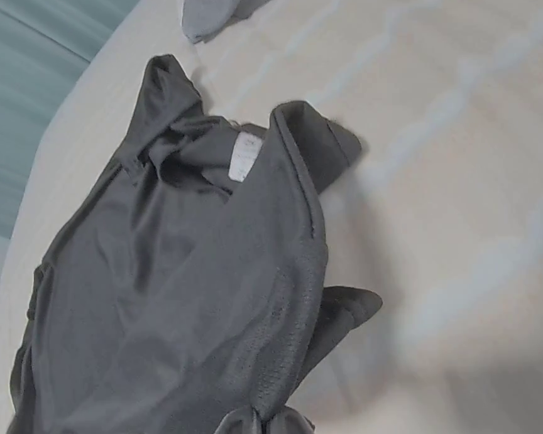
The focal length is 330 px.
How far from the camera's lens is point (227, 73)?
0.303 metres

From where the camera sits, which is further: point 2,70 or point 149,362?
point 2,70

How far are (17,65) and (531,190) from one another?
1.937m

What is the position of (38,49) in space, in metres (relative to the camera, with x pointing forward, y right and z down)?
(1.264, -1.108, -0.831)

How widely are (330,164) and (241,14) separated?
0.260 meters

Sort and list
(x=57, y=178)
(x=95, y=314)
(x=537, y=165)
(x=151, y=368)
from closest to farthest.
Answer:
1. (x=537, y=165)
2. (x=151, y=368)
3. (x=95, y=314)
4. (x=57, y=178)

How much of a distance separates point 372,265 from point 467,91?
0.100m

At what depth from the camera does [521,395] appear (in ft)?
0.291

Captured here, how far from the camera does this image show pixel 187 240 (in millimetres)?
239

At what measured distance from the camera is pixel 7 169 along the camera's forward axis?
1.684 m

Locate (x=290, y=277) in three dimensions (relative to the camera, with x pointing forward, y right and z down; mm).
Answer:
(121, 7, 23)

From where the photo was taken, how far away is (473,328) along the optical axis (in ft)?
0.358

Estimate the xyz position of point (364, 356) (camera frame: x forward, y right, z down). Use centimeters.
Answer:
(13.2, 4.1, 6.0)

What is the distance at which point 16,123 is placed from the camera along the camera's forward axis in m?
1.499

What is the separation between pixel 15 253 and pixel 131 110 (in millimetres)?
639

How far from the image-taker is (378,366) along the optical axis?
12.6 centimetres

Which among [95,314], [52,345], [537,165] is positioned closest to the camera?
[537,165]

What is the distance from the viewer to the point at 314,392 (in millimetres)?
138

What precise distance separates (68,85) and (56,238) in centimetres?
146.3

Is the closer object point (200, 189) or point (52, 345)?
point (200, 189)

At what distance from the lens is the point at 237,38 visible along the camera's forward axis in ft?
1.053

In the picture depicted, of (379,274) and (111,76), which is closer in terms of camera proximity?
(379,274)

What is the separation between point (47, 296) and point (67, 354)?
140mm
